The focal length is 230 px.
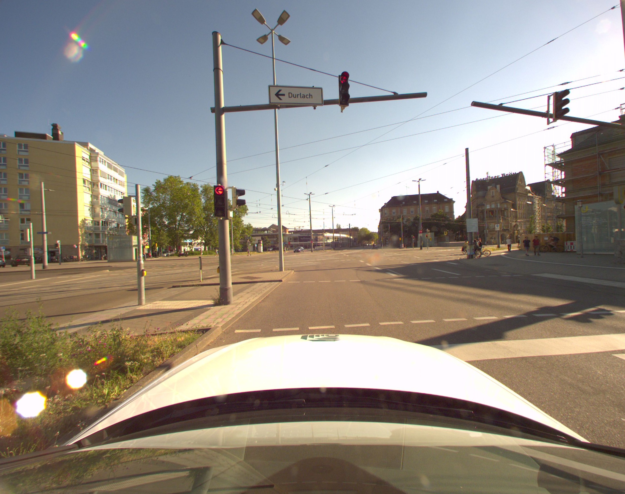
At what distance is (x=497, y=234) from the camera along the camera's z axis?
259ft

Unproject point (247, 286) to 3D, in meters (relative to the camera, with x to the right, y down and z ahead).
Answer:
(-2.72, 1.58, 9.21)

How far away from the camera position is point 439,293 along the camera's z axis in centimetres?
740

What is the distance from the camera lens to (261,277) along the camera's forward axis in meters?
11.3

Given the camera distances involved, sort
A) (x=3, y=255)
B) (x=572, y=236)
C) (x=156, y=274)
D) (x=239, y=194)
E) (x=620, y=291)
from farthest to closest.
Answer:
1. (x=3, y=255)
2. (x=572, y=236)
3. (x=156, y=274)
4. (x=620, y=291)
5. (x=239, y=194)

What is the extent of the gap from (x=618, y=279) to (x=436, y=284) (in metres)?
7.20

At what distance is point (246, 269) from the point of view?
1658 cm

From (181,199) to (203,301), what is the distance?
54624 millimetres

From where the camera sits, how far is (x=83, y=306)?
6962mm

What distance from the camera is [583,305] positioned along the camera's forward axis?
5.81m

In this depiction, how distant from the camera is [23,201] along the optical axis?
42874 millimetres

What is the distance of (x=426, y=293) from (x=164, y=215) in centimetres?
6353

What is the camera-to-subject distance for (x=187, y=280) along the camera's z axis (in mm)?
11810

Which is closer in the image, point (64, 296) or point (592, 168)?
point (64, 296)

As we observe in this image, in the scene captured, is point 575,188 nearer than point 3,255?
Yes

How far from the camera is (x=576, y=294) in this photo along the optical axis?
277 inches

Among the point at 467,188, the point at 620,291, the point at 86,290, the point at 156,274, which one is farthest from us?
the point at 467,188

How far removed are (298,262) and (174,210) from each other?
45.5 metres

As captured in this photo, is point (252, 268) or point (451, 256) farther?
point (451, 256)

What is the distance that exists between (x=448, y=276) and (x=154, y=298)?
486 inches

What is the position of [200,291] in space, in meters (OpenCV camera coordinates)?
(-4.30, 1.68, 8.67)

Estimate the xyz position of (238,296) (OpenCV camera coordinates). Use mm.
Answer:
(-2470, 1585, 7400)

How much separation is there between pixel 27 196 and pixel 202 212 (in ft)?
97.3
